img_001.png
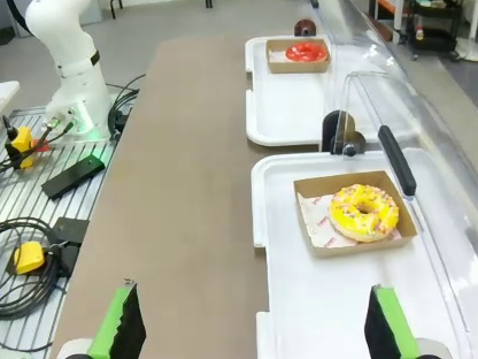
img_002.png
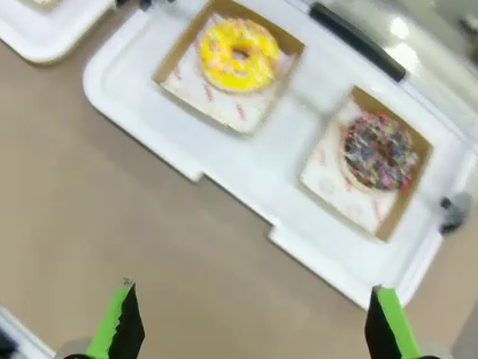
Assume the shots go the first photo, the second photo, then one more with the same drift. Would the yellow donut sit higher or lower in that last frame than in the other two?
Higher
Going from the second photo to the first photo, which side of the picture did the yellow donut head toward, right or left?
Right
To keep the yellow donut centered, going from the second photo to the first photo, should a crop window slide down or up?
Down
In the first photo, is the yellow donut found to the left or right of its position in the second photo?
Right
